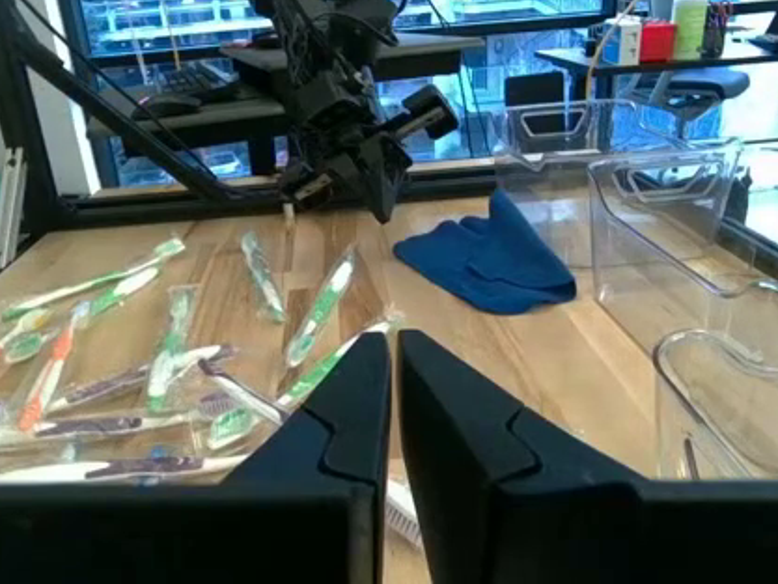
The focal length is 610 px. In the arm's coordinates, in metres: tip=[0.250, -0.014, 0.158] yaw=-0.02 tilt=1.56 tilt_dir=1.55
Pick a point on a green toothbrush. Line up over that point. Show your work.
Green toothbrush: pixel (336, 284)
Spot straight below the gripper: below the picture
Error right in the picture: about -0.031 m
Error up in the picture: about 0.397 m
Picture right, in the arm's axes = (cos(yaw), sin(yaw)) = (cos(-0.02), sin(-0.02)) = (1.000, -0.020)
Picture up, in the arm's axes = (-sin(yaw), cos(yaw)) = (0.020, 1.000)
Move = error right * picture right + error up * picture up = -0.031 * (1.000, -0.020) + 0.397 * (0.020, 1.000) = (-0.023, 0.398) m
Goal = tip + move = (0.250, -0.014) + (-0.023, 0.398) = (0.227, 0.384) m
Length of the move = sqrt((-0.023)^2 + 0.398^2) = 0.399 m
Already lined up (within 0.02 m)? 0.399 >= 0.02, so no
